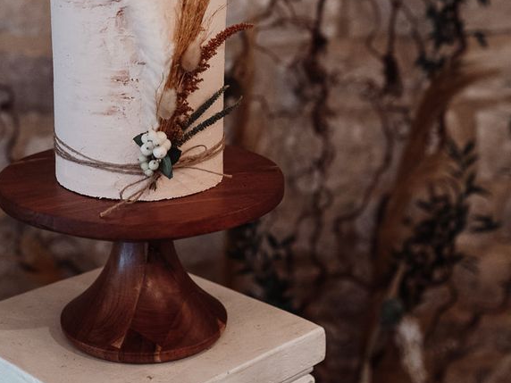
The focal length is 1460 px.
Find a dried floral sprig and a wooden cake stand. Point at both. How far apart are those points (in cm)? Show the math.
Dried floral sprig: at (196, 80), depth ≈ 156.1 cm
Wooden cake stand: at (141, 254), depth ≈ 165.9 cm
Offset in the image plane ≈ 20.1 cm
Depth offset = 165.9 − 156.1 = 9.8 cm
Distance = √(offset in the image plane² + depth offset²) = √(20.1² + 9.8²) = 22.4 cm
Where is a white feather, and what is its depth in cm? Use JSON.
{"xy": [147, 42], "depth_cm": 153.2}
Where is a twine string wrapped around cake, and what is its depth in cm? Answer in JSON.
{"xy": [136, 170], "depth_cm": 157.0}
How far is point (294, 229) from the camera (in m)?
2.40
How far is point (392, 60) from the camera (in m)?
2.37
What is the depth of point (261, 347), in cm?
168.1
